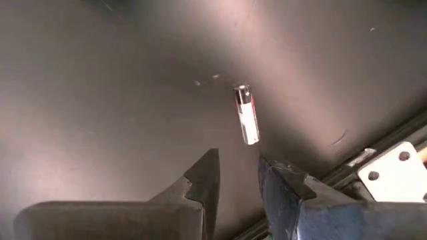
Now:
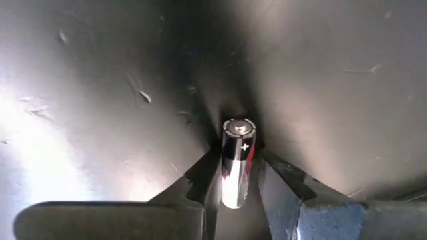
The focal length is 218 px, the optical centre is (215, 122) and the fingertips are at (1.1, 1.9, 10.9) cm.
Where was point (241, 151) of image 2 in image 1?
[245, 97]
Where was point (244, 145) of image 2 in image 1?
[247, 92]
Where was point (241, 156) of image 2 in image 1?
[247, 100]
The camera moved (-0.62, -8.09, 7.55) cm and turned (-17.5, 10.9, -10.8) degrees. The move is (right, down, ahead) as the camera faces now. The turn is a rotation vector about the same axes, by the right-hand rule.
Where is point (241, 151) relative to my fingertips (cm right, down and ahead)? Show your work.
Same point in image 1: (245, 97)
Lens distortion: small
With the camera's turn undone = (245, 97) rotated by (17.5, -10.9, 10.8) degrees = (215, 28)
Shift in y = 28 - 151 = -123 px
Pixels from centre = 28 - 122 = -94 px
Depth = (focal length * move down - pixels from centre * move ahead) / shift = (218 * (-8.09) - (-94) * 7.55) / (-123) = (-1763.62 - (-709.7)) / (-123) = -1053.92 / (-123) = 8.6 cm
Right of the camera = (x - centre x) * depth / focal length = (241 - 215) * 8.6 / 218 = 1.0 cm
Down from the camera = (y - centre y) * depth / focal length = (151 - 122) * 8.6 / 218 = 1.1 cm
Offset = (right, down, depth) - fingertips = (1.0, 1.1, 8.6) - (1.1, 1.9, 10.9) = (-0.1, -0.8, -2.3) cm
Between the fingers? maybe
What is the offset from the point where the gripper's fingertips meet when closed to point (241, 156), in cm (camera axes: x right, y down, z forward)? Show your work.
Same point in image 1: (247, 100)
Lens distortion: small
With the camera's turn undone = (247, 100) rotated by (17.5, -10.9, 10.8) degrees = (216, 32)
Shift in y = 32 - 156 = -124 px
Pixels from centre = 32 - 122 = -90 px
Depth = (focal length * move down - pixels from centre * move ahead) / shift = (218 * (-8.09) - (-90) * 7.55) / (-124) = (-1763.62 - (-679.5)) / (-124) = -1084.12 / (-124) = 8.7 cm
Right of the camera = (x - centre x) * depth / focal length = (241 - 215) * 8.7 / 218 = 1.0 cm
Down from the camera = (y - centre y) * depth / focal length = (156 - 122) * 8.7 / 218 = 1.4 cm
Offset = (right, down, depth) - fingertips = (1.0, 1.4, 8.7) - (1.1, 1.9, 10.9) = (-0.1, -0.5, -2.2) cm
Between the fingers? maybe
